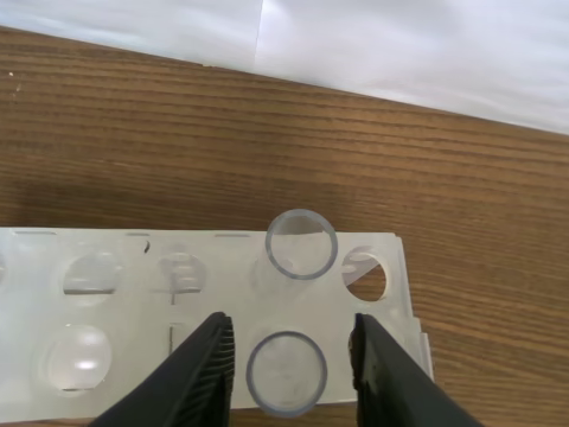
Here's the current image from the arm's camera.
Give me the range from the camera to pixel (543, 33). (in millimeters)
Maybe 226 mm.
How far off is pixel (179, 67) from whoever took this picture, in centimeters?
Maybe 26.5 cm.
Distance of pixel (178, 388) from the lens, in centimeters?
I'd estimate 6.6 cm.
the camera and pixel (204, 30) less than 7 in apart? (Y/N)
N
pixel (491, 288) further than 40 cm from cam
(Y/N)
N
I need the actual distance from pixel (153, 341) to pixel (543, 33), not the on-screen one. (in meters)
Close to 0.264 m.
